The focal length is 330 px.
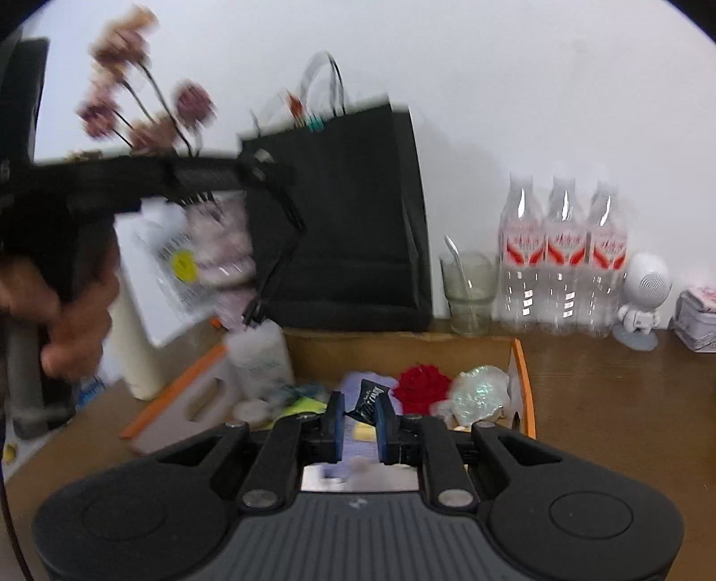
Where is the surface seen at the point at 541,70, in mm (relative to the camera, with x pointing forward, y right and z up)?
(303, 245, 342)

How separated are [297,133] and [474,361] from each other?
14.17 inches

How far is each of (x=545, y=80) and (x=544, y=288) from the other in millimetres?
300

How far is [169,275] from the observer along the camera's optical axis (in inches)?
24.45

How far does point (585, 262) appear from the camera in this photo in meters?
0.37

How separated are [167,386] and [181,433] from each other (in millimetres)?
178

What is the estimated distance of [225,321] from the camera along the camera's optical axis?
0.58m

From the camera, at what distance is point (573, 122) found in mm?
324

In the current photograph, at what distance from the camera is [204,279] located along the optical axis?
529mm

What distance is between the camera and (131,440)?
0.779 feet

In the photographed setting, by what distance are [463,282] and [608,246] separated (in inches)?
8.57

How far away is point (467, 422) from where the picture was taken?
27.1 cm

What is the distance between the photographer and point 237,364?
13.94 inches

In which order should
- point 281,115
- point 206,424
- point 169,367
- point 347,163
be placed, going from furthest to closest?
1. point 169,367
2. point 281,115
3. point 347,163
4. point 206,424

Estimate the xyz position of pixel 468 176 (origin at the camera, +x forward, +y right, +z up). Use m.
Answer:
(0.423, 0.153, 0.207)

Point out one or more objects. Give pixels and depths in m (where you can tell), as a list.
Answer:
- brown wooden desk (604, 402): 0.292 m
- red fabric flower (423, 387): 0.319 m
- black packet (369, 402)
- spoon (458, 262): 0.461 m
- small white robot figurine (642, 300): 0.339 m
- crumpled iridescent wrapper (479, 393): 0.279 m

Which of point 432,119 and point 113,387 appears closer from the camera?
point 432,119

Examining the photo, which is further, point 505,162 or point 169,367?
point 169,367
